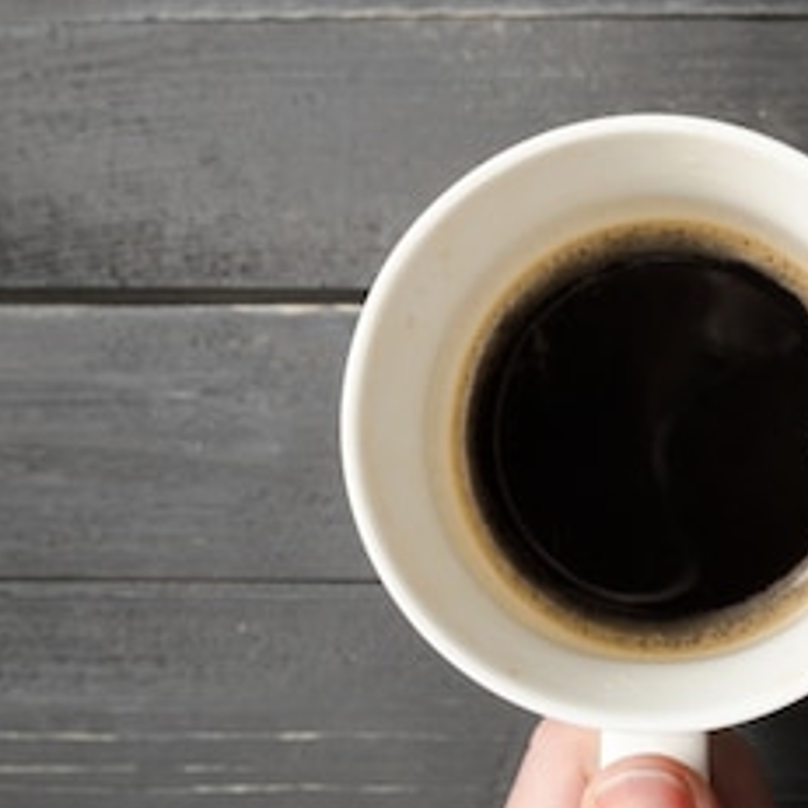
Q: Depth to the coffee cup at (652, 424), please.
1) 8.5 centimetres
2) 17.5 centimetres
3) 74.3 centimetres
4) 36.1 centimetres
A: 4
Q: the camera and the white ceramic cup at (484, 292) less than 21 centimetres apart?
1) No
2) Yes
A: 1
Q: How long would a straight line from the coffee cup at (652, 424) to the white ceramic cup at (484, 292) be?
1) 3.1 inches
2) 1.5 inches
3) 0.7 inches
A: 2
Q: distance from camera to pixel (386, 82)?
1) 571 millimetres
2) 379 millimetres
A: 2
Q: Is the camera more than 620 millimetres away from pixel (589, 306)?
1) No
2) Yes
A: 1
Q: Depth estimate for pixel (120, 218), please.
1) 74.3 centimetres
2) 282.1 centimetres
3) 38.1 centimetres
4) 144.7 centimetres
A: 3
